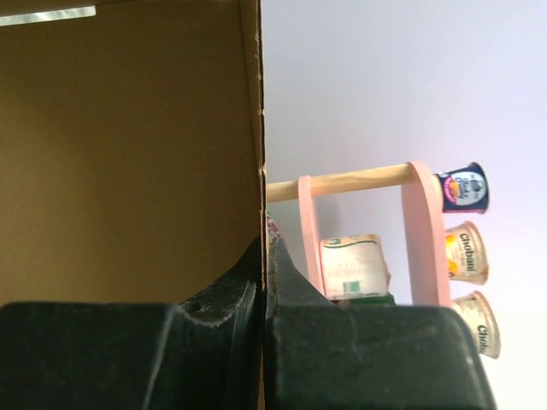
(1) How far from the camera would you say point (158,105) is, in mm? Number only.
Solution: 168
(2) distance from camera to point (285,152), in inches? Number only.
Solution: 25.7
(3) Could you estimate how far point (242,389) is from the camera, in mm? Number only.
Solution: 72
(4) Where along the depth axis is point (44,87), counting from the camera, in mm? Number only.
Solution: 178
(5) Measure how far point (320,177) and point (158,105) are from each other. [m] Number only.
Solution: 0.373
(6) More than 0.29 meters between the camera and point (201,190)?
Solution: no
